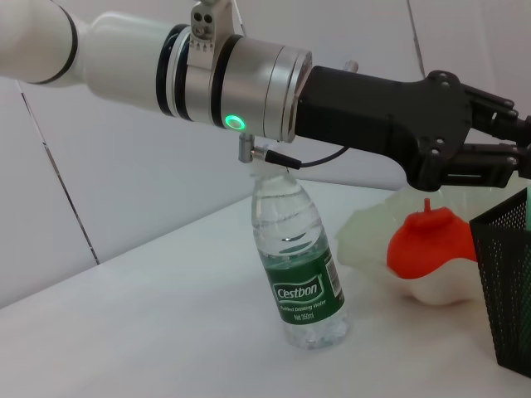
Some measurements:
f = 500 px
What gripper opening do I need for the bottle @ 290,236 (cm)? About 5.9 centimetres.
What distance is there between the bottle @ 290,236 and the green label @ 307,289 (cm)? About 4.7 centimetres.
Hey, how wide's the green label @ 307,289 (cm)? About 5.6 centimetres.
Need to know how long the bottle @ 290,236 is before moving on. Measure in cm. About 16.5 centimetres.
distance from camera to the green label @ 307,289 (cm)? About 41.6 centimetres.
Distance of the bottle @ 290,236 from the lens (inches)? About 16.2 inches.
